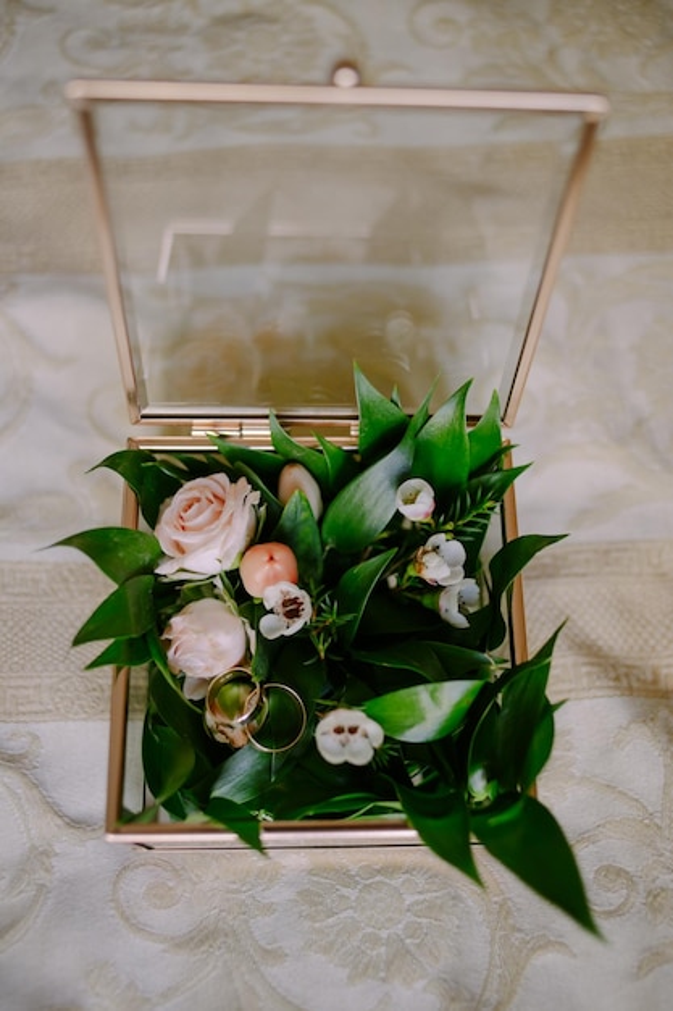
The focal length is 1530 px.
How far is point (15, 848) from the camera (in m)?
0.423
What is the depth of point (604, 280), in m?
0.506
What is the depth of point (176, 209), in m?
0.408
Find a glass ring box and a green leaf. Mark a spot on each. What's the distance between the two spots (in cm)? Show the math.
Glass ring box: pixel (320, 288), depth ≈ 43.9 cm
Green leaf: pixel (520, 722), depth ≈ 37.1 cm
Offset across the image ≈ 12.5 cm
Depth offset = 43.9 - 37.1 = 6.8 cm
Straight-line distance = sqrt(offset across the image^2 + depth offset^2) = sqrt(12.5^2 + 6.8^2) = 14.2 cm
